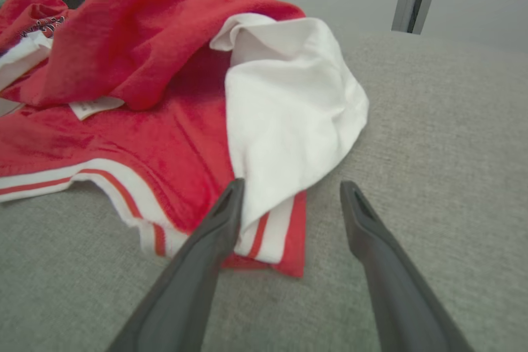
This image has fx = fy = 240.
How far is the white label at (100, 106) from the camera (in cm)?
15.1
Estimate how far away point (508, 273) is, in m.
0.10
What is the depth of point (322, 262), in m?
0.10
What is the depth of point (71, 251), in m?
0.11
